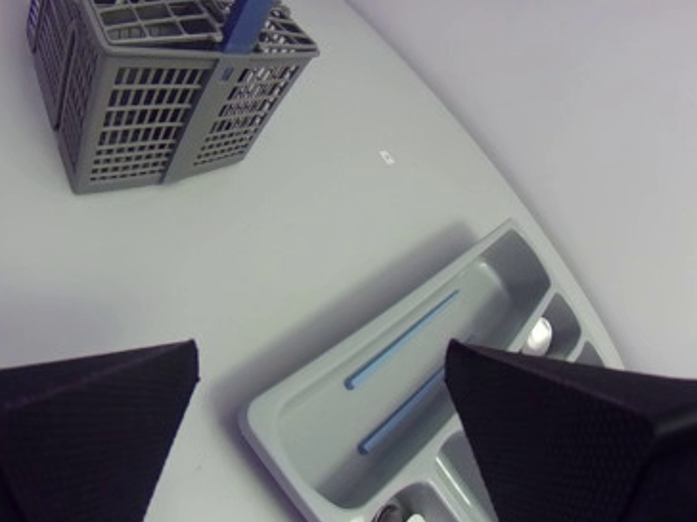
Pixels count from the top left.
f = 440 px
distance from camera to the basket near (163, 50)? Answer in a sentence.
Relative to the camera, the basket near (163, 50) sits at a depth of 0.176 m.
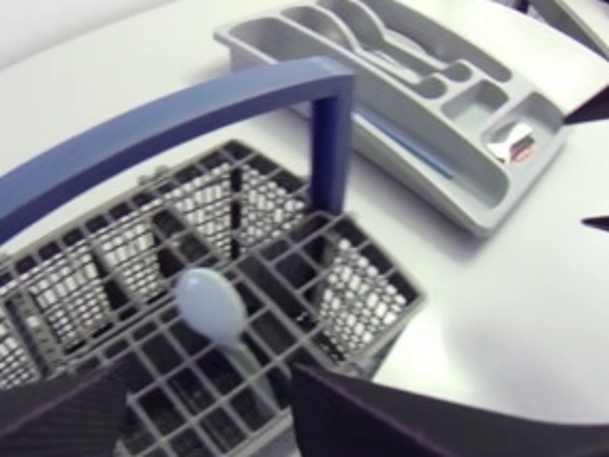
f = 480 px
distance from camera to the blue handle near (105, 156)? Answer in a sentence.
Relative to the camera, the blue handle near (105, 156) sits at a depth of 0.120 m.
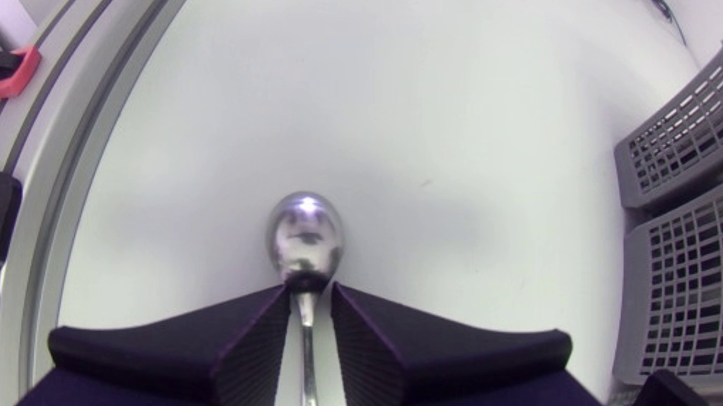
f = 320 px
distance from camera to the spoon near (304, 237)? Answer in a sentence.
Relative to the camera, the spoon near (304, 237) sits at a depth of 0.105 m.
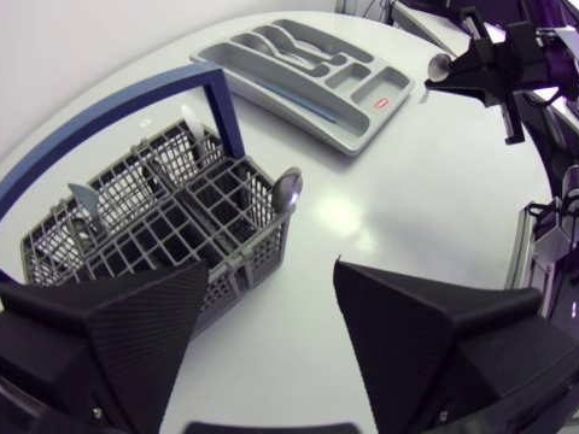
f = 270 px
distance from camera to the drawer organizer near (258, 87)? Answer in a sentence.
Relative to the camera, the drawer organizer near (258, 87) sits at a depth of 0.379 m.
